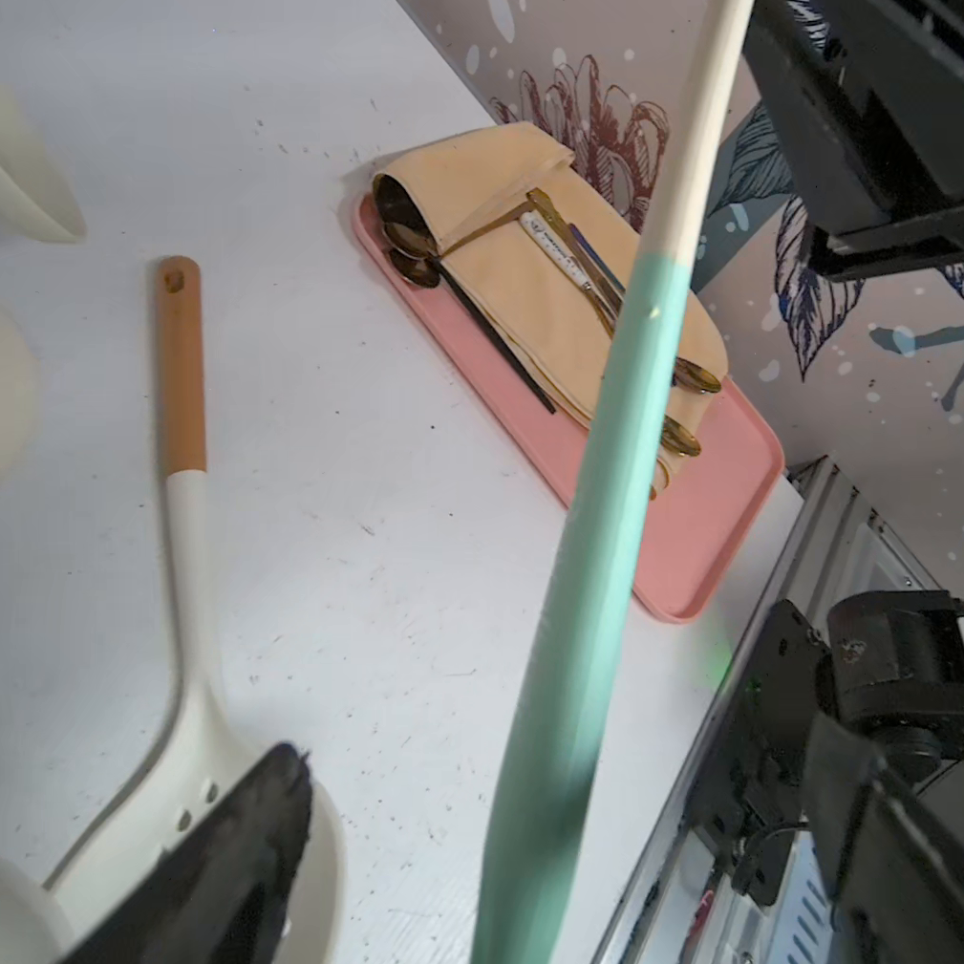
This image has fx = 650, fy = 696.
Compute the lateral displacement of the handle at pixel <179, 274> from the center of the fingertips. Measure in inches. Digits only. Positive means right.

-8.3

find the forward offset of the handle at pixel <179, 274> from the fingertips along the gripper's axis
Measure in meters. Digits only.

0.286

